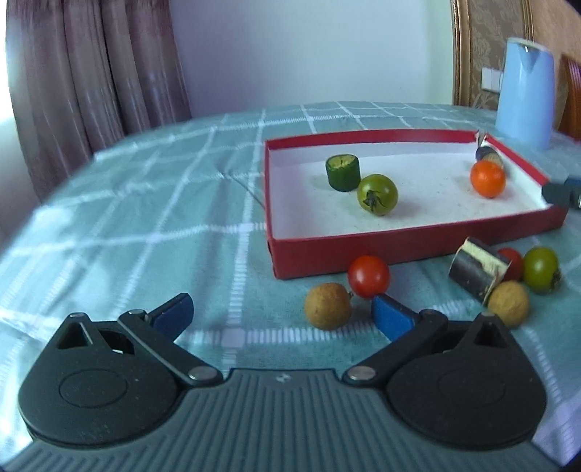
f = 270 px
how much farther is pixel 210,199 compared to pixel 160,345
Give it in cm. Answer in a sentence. That's about 20.2 centimetres.
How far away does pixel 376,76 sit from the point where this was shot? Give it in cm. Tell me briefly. Somewhere near 94.7 centimetres.
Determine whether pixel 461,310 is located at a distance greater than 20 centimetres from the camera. nope
